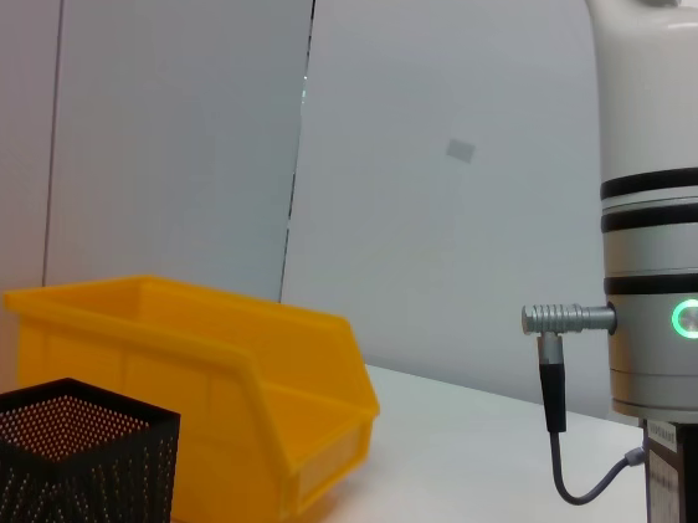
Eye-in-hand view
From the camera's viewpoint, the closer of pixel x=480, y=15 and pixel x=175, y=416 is pixel x=175, y=416.
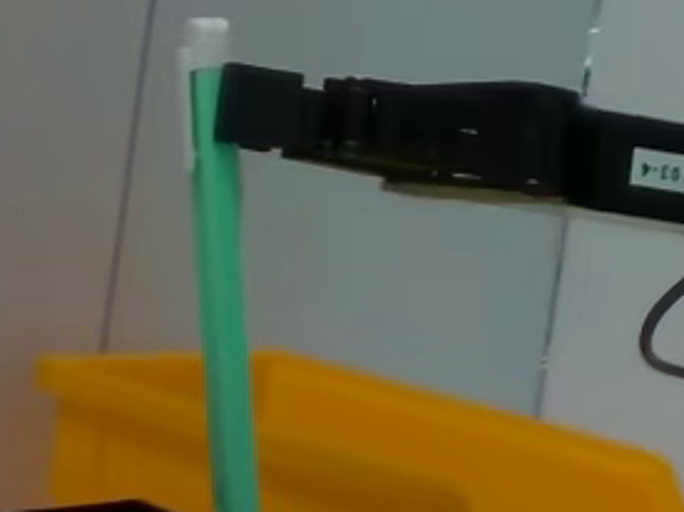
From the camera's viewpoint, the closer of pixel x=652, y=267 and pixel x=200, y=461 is pixel x=200, y=461.
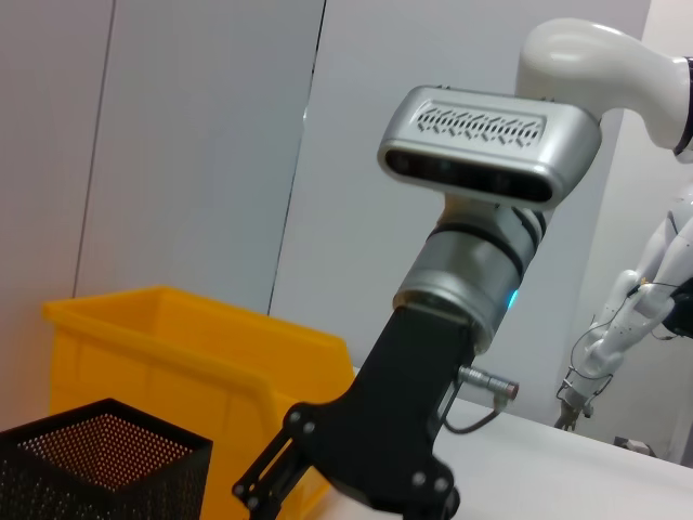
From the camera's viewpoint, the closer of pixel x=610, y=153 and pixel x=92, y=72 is pixel x=92, y=72.
